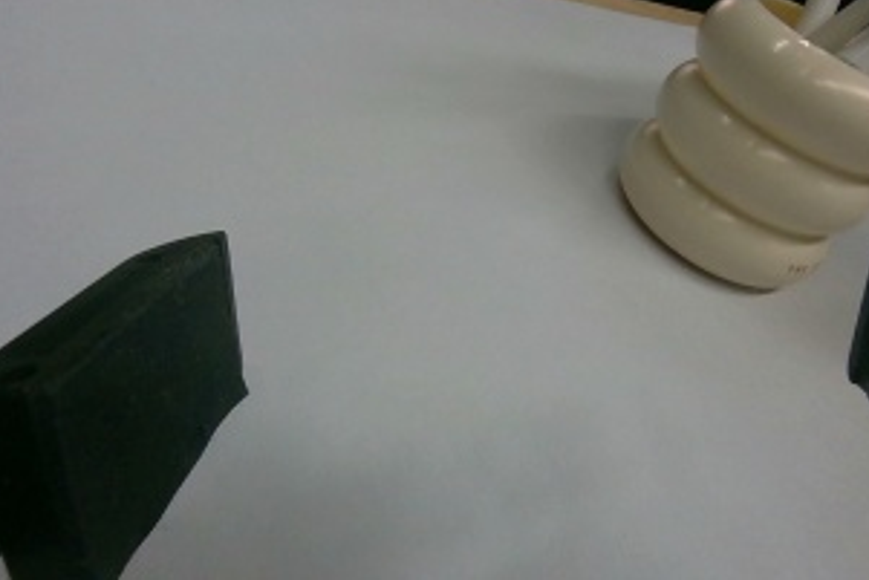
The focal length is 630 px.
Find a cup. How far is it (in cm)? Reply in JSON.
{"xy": [778, 160], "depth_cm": 23.7}
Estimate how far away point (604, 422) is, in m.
0.191
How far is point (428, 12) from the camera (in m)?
0.374
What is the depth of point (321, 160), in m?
0.232
